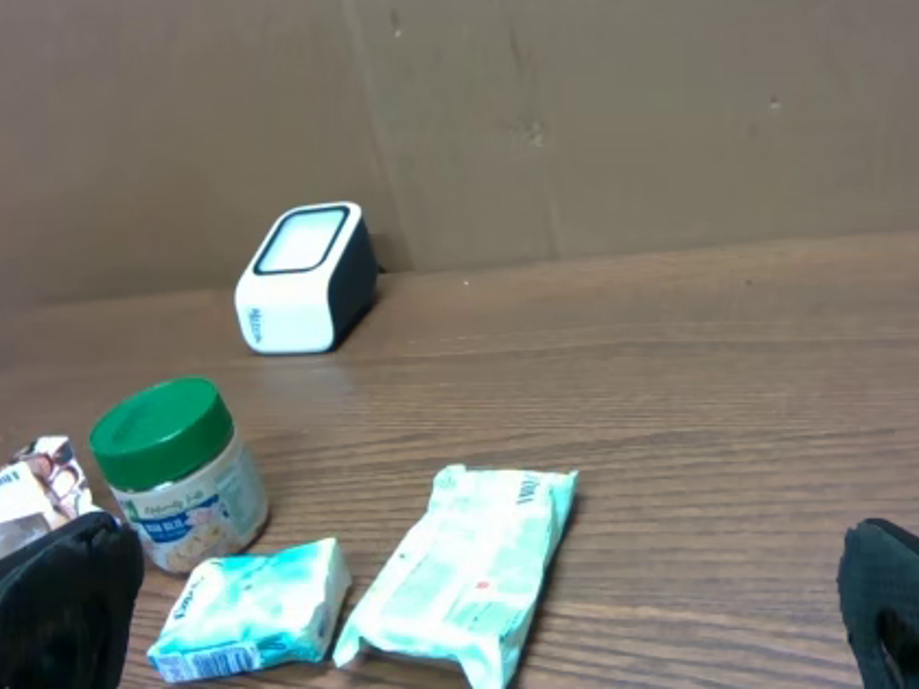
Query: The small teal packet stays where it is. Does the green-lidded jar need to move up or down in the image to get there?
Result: down
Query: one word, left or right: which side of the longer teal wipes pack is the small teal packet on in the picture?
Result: left
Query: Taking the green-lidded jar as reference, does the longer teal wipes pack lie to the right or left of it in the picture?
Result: right
